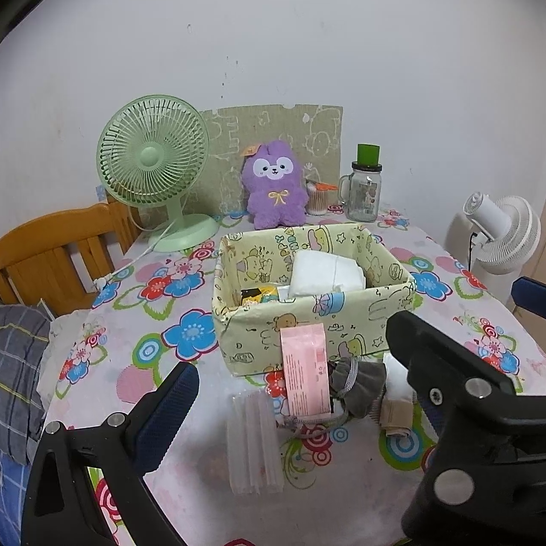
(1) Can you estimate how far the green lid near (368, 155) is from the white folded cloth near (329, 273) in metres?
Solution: 0.368 meters
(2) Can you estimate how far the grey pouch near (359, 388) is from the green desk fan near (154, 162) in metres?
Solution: 0.447 meters
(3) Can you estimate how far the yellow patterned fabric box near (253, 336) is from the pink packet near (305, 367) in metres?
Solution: 0.053 meters
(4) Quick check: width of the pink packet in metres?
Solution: 0.039 meters
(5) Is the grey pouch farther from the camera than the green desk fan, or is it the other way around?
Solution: The green desk fan
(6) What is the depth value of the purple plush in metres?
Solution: 0.534 meters
